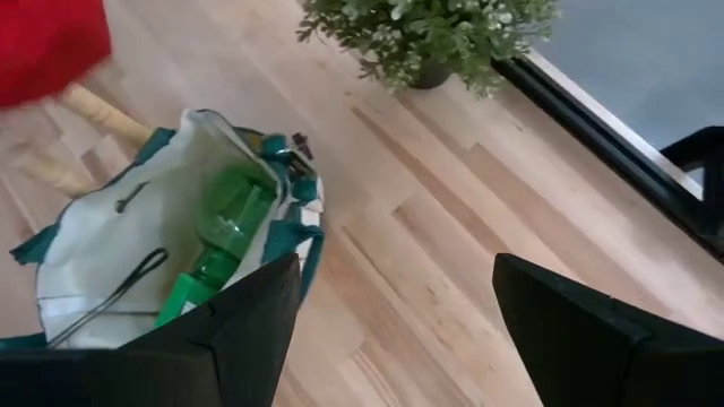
Prompt: In a list sorted by decreasing x-coordinate, would an object exactly at the image centre come after or before the light wooden handle at (x=79, y=100)?
Response: Before

Prompt: Sliding the bottle at (x=240, y=193) straight sideways in the image until it meets the light wooden handle at (x=79, y=100), which direction would it travel: left or right?
Response: Left

Prompt: Poking the bottle at (x=240, y=193) so it moves toward the image's vertical centre line: left or right side?
Response: Left

